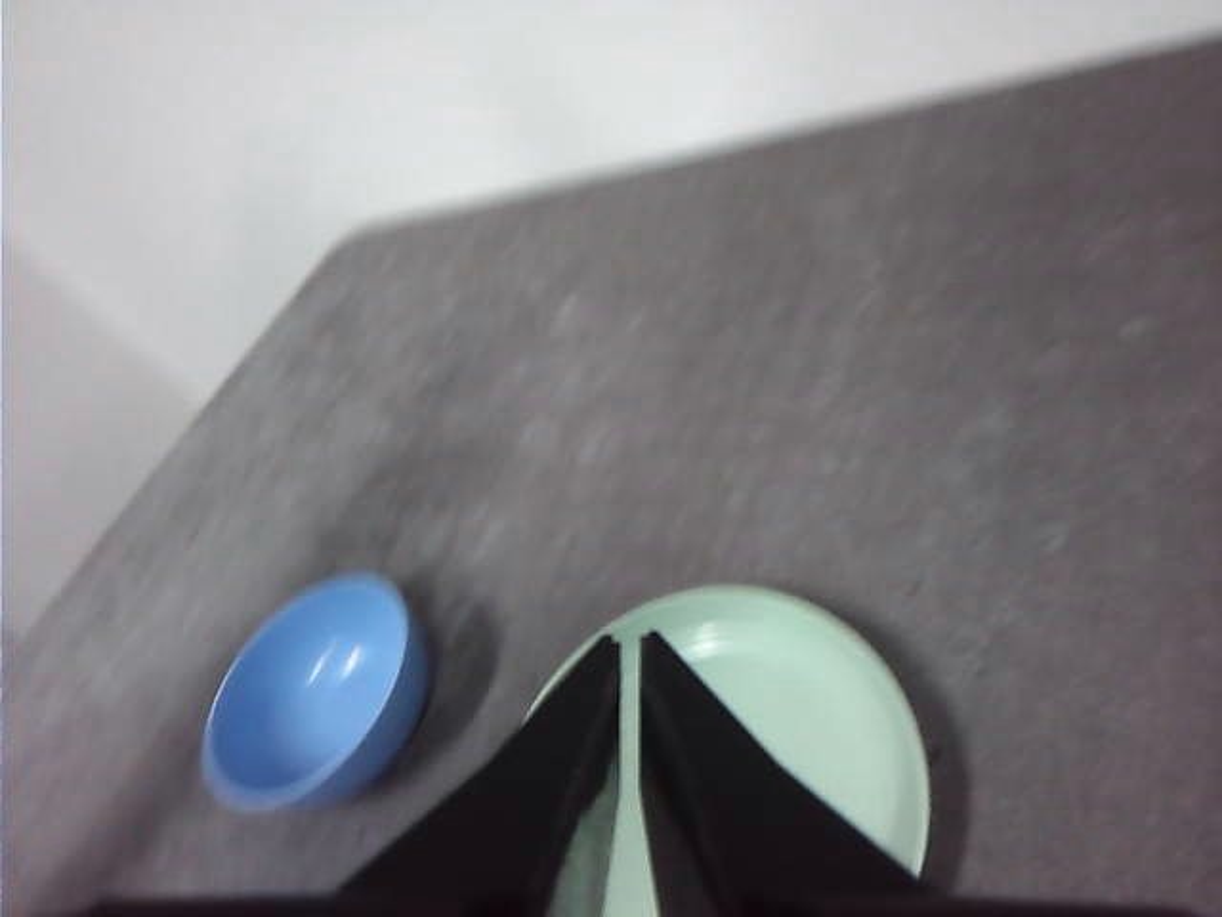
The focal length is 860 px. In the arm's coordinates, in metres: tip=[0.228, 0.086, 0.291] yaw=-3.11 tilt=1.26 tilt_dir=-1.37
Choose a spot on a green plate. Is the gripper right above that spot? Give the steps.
Green plate: at (804, 717)
Going straight down, the gripper lands: below the picture
Offset right in the picture ≈ -0.044 m
Offset up in the picture ≈ 0.145 m
Picture right, in the arm's axes = (cos(yaw), sin(yaw)) = (cos(-3.11), sin(-3.11)) = (-1.000, -0.032)
Picture up, in the arm's axes = (-sin(yaw), cos(yaw)) = (0.032, -1.000)
Move = offset right · picture right + offset up · picture up = -0.044 · (-1.000, -0.032) + 0.145 · (0.032, -1.000) = (0.049, -0.144) m
Target = tip + move = (0.228, 0.086) + (0.049, -0.144) = (0.277, -0.058) m
Distance to move = √(0.049² + (-0.144)²) = 0.152 m
Lined up (within 0.02 m)? 0.152 ≥ 0.02, so no
